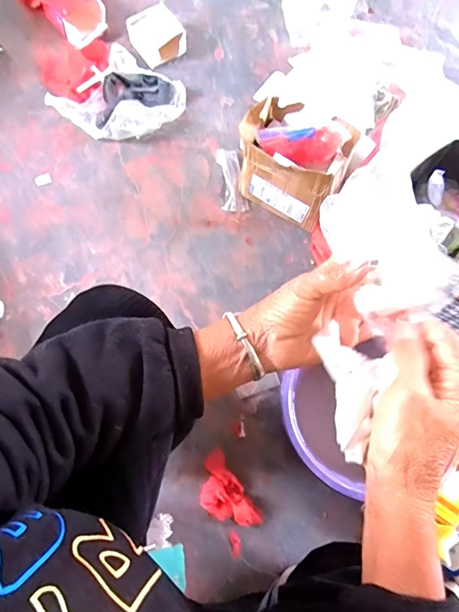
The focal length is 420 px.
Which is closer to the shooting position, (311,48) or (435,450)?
(435,450)

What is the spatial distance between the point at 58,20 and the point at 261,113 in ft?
2.317

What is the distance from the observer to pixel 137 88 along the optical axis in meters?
1.029

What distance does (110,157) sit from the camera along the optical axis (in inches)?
38.58

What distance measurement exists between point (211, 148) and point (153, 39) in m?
0.338

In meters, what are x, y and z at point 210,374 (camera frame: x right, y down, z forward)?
(-0.014, 0.052, 0.325)

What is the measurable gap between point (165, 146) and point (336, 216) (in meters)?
0.764

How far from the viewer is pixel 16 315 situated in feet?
2.731

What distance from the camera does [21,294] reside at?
2.782 feet

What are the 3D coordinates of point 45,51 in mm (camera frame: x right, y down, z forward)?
(-475, -658, 1091)

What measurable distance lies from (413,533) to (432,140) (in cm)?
95.6

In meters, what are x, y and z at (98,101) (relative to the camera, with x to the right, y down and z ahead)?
(-0.319, -0.498, 1.024)

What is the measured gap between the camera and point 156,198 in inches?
36.82

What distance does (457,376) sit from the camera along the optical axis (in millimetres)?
272

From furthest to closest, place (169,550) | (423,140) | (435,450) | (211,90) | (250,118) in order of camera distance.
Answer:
(211,90) → (423,140) → (250,118) → (169,550) → (435,450)

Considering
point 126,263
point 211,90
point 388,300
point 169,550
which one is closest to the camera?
point 388,300

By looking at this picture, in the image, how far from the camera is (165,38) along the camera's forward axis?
1.063m

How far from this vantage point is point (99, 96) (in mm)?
1024

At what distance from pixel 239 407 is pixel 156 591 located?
528 millimetres

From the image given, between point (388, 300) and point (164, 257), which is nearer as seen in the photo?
point (388, 300)

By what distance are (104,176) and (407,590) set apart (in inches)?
36.71

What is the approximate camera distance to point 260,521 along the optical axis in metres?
0.722

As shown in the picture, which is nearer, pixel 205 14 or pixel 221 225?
pixel 221 225
